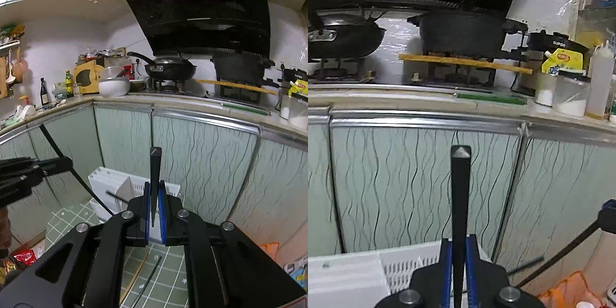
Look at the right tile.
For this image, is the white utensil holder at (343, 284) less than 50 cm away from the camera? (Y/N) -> Y
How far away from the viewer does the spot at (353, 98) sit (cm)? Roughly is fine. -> Close to 51 cm.
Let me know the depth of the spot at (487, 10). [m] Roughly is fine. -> Depth: 0.96 m.
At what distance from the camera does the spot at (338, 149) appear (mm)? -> It's roughly 541 mm from the lens.
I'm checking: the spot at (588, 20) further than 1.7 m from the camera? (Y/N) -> N
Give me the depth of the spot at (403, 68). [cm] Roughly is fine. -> The spot at (403, 68) sits about 106 cm away.
